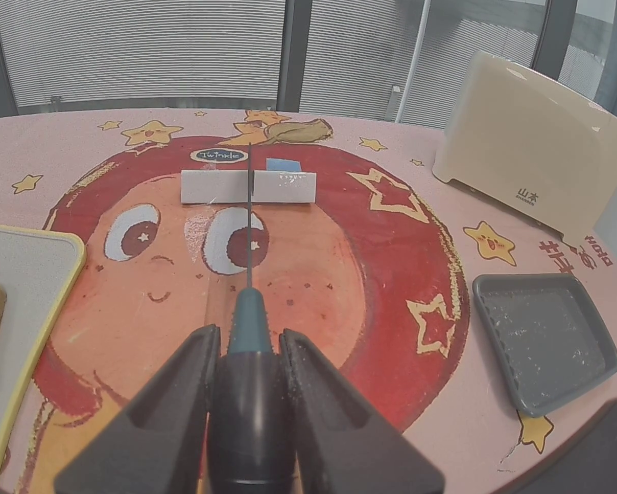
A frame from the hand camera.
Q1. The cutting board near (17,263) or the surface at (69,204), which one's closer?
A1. The cutting board near (17,263)

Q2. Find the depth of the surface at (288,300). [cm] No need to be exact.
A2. 17cm

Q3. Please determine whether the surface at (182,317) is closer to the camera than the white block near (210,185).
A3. Yes

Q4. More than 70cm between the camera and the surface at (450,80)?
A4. Yes

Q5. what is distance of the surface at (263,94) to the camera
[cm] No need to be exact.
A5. 102cm

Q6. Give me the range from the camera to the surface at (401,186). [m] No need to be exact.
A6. 0.29m

